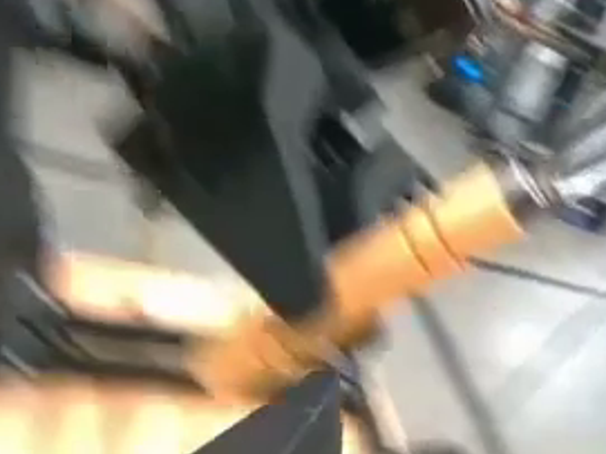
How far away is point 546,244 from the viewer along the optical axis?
3.912 m

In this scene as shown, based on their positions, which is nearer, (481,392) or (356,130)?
(356,130)

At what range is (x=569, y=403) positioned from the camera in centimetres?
257.4

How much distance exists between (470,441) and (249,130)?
2173 millimetres

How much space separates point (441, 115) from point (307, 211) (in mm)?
5478

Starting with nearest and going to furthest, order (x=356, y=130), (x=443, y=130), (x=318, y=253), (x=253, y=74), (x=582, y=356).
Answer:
(x=318, y=253), (x=253, y=74), (x=356, y=130), (x=582, y=356), (x=443, y=130)

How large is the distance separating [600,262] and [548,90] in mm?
1749

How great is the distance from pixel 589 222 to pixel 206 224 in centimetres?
463.5

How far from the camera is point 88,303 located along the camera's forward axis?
0.727 meters

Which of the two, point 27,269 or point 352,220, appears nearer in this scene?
point 352,220

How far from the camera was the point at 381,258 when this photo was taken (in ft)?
0.553

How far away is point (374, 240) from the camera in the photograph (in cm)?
17.1

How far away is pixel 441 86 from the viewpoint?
19.038 feet

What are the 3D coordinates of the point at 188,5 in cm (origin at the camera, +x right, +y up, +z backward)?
(-2.9, 5.8, -20.3)

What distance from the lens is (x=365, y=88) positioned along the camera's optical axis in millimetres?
249

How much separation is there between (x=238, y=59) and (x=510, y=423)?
2370mm

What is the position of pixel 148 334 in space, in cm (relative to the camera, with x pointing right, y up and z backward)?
(-14.2, -10.2, -71.1)

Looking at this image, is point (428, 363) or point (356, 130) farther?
point (428, 363)

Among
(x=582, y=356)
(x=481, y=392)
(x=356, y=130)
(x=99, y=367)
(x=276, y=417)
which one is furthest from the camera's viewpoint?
(x=582, y=356)

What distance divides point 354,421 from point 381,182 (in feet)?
1.762

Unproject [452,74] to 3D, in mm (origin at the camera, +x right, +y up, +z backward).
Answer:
(1206, 1212, -5748)

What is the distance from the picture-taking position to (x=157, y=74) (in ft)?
0.653

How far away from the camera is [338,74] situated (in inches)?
9.52
